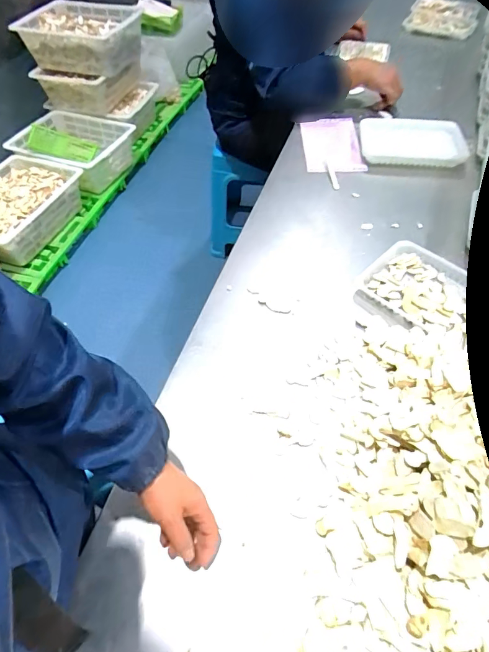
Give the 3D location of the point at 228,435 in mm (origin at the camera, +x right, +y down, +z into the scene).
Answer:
(-24, 157, 570)

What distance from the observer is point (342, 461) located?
54.1 cm

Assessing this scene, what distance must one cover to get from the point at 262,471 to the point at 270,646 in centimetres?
18.4

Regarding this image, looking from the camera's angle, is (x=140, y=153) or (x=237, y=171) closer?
(x=237, y=171)

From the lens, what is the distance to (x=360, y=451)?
0.54 meters

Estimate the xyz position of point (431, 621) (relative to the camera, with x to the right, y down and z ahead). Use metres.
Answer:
(0.191, 0.301, 0.407)

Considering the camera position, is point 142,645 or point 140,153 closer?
point 142,645

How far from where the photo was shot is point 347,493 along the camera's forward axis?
513 mm

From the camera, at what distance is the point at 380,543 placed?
0.46 m

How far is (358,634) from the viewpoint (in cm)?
42.7

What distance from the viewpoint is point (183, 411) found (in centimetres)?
60.0

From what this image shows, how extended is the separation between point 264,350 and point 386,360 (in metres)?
0.19

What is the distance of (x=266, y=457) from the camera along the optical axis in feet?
1.79

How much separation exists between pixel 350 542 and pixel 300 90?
1081 mm

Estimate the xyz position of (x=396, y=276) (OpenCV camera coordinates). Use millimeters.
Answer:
(278, -91, 725)

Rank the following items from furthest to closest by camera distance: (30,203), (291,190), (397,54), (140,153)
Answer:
(140,153), (30,203), (397,54), (291,190)

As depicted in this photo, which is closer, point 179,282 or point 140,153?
point 179,282

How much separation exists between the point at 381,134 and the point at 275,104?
1.137 ft

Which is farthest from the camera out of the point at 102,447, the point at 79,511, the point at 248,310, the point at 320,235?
the point at 320,235

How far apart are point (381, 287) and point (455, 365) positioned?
0.624 feet

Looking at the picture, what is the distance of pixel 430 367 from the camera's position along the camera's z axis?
1.911 feet

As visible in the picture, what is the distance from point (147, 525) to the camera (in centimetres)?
50.4

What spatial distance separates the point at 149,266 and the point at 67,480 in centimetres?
147.2
